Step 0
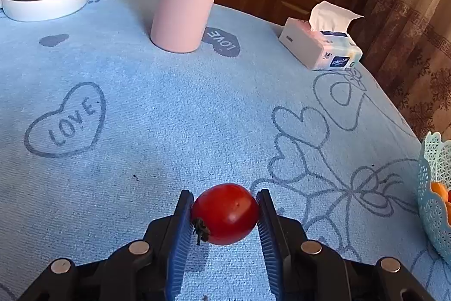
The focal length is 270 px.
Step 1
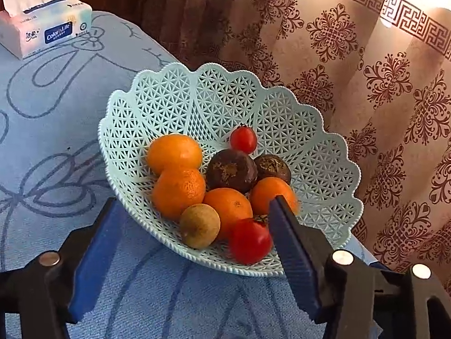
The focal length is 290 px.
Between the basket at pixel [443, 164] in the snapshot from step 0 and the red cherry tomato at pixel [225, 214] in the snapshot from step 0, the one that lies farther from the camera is the basket.
